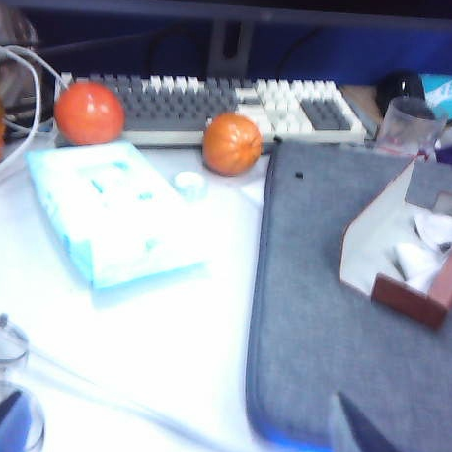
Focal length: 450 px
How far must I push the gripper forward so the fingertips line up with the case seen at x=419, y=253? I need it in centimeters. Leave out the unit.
29.4
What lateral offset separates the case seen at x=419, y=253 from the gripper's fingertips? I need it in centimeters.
right: 19.5
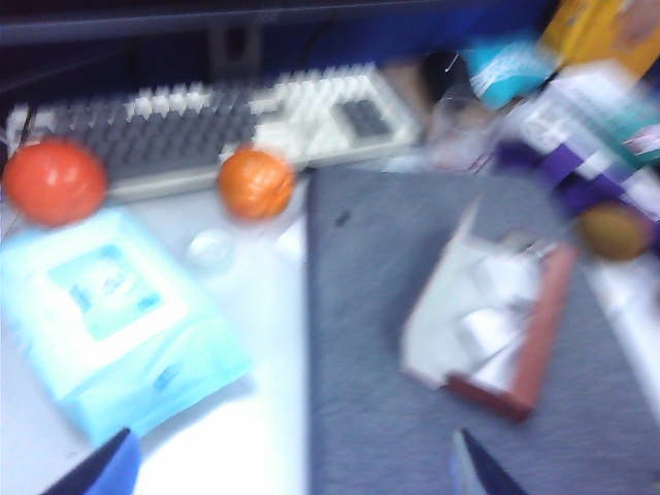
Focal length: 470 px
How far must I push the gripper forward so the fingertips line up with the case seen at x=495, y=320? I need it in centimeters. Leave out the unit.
24.6
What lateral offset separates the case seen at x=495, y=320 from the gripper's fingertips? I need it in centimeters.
right: 13.6
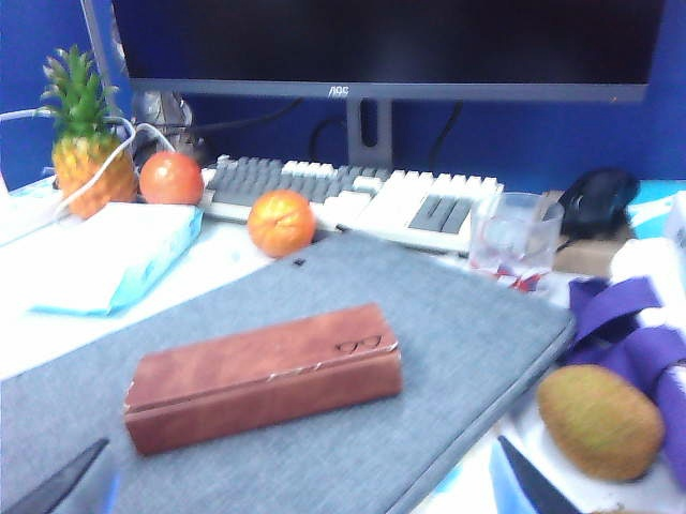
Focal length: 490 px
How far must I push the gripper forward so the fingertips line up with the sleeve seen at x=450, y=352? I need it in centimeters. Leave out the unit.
19.5
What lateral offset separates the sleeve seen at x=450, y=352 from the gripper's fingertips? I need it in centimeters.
right: 7.6
